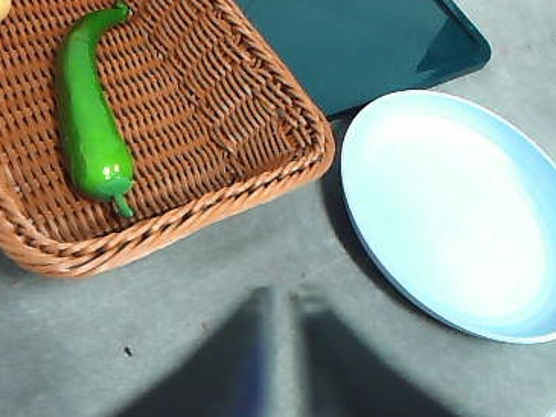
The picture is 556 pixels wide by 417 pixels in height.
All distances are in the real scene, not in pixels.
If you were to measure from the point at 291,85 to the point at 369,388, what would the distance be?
0.328 metres

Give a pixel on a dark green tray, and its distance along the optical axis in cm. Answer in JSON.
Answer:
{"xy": [349, 15], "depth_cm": 56.2}

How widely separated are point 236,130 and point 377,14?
223 mm

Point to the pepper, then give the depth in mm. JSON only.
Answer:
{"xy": [92, 114], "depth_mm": 367}

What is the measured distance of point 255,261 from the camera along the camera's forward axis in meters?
0.407

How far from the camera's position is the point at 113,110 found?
0.411m

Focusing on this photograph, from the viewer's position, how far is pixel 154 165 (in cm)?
40.2

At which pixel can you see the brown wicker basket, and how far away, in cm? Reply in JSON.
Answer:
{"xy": [244, 184], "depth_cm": 34.8}

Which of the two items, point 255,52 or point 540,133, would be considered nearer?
point 255,52

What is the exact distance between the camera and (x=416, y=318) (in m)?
0.428

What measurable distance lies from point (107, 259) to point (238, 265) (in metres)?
0.109

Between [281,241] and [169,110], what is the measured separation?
0.352ft

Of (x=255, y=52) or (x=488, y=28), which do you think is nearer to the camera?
(x=255, y=52)

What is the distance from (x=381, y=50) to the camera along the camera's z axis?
21.79 inches

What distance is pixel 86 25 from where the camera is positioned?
0.413 m

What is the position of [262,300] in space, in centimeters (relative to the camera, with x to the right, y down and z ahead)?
(-0.9, 5.2, 39.2)

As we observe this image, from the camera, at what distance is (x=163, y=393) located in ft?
0.298

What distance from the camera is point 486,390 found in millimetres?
419

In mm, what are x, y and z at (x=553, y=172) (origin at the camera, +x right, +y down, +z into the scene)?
(208, -27, 520)

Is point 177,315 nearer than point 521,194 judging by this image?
Yes
